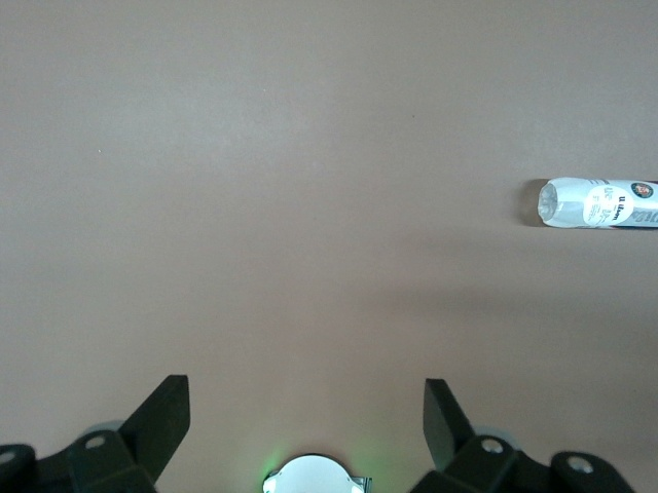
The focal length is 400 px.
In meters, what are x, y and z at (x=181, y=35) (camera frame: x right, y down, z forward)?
(-0.232, -0.332, 0.608)

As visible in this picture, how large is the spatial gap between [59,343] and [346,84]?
0.68 meters

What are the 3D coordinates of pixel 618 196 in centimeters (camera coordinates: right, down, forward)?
(40.7, -7.7, 56.2)

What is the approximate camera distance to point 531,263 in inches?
25.90

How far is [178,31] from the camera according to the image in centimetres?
60.7

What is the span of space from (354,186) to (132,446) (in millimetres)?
562

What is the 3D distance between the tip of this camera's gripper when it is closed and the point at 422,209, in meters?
0.52

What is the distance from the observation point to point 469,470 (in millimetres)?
95

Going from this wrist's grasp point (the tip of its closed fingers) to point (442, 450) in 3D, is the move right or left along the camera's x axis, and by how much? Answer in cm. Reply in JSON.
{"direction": "right", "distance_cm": 4.6}

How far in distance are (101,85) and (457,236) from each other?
619 mm

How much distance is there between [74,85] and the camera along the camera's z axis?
0.63 metres

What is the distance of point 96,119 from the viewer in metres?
0.64

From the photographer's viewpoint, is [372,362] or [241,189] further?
[372,362]

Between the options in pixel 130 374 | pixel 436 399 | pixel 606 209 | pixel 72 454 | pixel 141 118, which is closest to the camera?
pixel 72 454

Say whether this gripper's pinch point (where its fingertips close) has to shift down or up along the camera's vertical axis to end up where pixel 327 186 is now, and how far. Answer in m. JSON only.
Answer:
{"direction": "up", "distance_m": 0.167}

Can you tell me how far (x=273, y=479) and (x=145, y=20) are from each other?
799mm

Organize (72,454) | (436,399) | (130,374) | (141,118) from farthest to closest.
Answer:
1. (130,374)
2. (141,118)
3. (436,399)
4. (72,454)

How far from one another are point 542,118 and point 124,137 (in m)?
0.66

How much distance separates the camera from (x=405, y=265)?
26.20 inches

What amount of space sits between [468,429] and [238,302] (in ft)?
1.99

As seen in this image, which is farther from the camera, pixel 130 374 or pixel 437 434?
pixel 130 374

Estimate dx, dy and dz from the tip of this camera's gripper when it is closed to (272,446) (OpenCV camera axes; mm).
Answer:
(-100, 303, 576)

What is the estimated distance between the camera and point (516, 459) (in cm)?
10.0

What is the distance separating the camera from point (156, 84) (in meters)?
0.62

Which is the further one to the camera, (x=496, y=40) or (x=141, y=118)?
(x=141, y=118)

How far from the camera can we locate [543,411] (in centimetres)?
70.8

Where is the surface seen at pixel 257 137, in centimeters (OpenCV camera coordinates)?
(-11.9, -18.1, 63.3)
